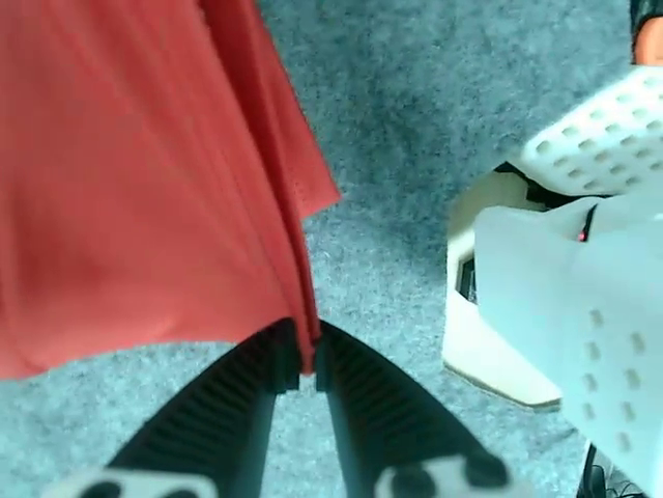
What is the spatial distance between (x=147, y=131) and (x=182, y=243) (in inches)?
1.34

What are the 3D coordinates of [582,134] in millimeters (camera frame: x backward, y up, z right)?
(-161, 40, 87)

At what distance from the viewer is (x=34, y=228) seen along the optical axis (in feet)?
0.44

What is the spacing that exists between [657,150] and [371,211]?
0.10 metres

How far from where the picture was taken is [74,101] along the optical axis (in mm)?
126

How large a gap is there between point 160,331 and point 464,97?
0.13 meters

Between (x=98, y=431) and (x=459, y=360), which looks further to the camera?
(x=459, y=360)

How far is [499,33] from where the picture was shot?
0.509 ft

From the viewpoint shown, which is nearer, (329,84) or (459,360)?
(329,84)

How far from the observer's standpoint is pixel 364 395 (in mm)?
99

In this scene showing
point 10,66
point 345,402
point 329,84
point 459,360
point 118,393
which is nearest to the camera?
point 345,402

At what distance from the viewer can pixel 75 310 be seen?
14.5 cm

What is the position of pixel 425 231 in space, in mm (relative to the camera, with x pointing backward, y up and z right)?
(-172, 7, 35)

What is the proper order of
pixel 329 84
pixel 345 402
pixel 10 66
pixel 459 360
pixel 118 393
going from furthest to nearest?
1. pixel 459 360
2. pixel 118 393
3. pixel 329 84
4. pixel 10 66
5. pixel 345 402

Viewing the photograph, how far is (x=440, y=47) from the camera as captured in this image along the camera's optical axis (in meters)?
0.15

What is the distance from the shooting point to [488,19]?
0.504ft

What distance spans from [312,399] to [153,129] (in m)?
0.12

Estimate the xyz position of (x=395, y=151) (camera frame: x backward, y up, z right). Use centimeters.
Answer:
(-16.2, 3.4, 2.3)

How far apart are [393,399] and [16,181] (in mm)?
117

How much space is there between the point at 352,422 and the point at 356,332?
0.09 m

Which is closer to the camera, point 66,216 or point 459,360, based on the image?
point 66,216

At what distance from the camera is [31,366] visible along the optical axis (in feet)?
0.50

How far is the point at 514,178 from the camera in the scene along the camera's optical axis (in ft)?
0.60
